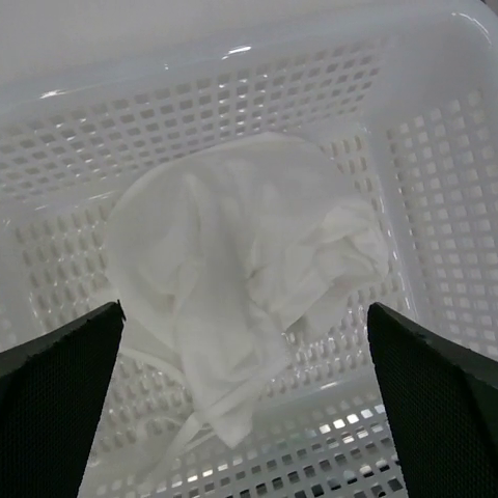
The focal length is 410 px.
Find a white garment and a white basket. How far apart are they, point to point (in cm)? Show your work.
White garment: at (244, 243), depth ≈ 26.8 cm
White basket: at (408, 92), depth ≈ 26.0 cm
Gap across the image ≈ 14.3 cm
Depth gap = 26.8 - 26.0 = 0.8 cm
Total distance = sqrt(gap across the image^2 + depth gap^2) = sqrt(14.3^2 + 0.8^2) = 14.3 cm
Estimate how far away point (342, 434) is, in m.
0.27
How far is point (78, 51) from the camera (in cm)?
28.1
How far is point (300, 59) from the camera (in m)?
0.21
